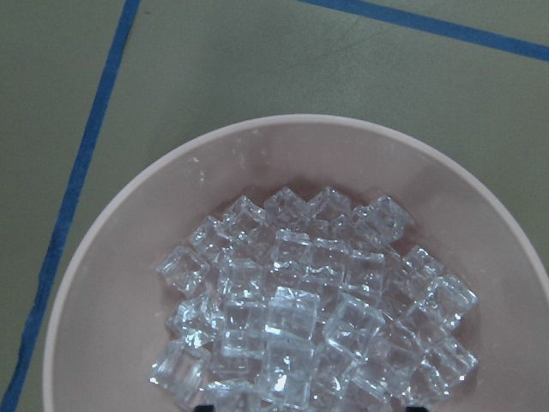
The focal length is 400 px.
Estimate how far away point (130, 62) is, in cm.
26.3
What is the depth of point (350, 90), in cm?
26.0
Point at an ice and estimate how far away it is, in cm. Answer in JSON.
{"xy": [355, 322], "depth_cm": 20.5}
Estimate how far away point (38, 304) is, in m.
0.252
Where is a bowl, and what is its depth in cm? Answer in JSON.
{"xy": [107, 334], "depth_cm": 18.5}
